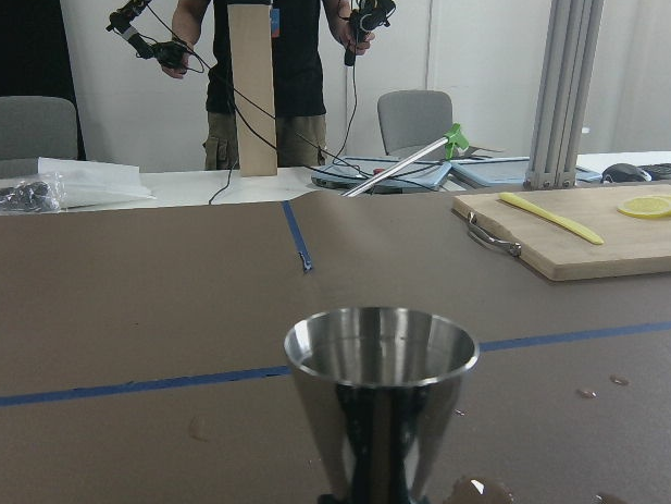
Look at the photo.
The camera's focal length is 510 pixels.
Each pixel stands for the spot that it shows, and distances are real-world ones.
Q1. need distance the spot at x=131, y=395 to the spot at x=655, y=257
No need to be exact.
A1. 0.46 m

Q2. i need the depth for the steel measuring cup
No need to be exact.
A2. 0.14 m

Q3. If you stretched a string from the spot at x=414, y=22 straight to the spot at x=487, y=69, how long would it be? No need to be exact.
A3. 0.48 m

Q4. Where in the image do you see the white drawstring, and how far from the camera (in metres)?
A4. white drawstring not found

